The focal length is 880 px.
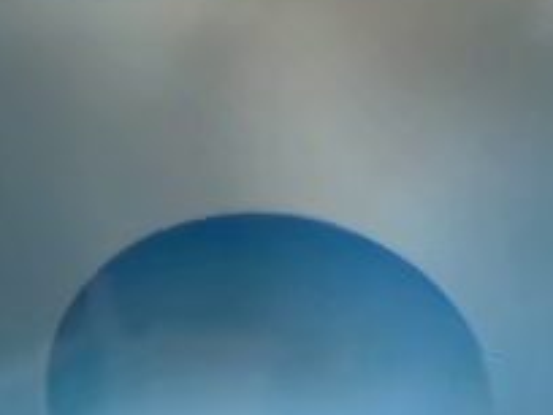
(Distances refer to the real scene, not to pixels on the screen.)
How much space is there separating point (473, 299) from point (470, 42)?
26mm

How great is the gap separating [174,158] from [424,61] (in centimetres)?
2.4

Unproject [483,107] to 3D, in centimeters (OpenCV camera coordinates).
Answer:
(1.9, -0.9, 7.7)

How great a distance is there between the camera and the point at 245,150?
0.08 m

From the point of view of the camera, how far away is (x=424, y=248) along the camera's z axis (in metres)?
0.08

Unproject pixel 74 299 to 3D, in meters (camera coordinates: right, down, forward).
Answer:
(-0.020, 0.009, 0.089)

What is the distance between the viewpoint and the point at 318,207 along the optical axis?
3.26 inches

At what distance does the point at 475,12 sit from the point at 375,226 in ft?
0.07

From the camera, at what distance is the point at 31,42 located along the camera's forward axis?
0.08m

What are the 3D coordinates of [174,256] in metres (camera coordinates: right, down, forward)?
(-0.010, 0.005, 0.086)

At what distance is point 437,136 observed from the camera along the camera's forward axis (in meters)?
0.08

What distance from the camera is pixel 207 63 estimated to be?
0.08 m

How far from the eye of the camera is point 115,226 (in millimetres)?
85

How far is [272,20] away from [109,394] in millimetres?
43

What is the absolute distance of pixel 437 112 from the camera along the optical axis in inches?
3.06

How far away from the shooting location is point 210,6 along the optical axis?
7.6 centimetres
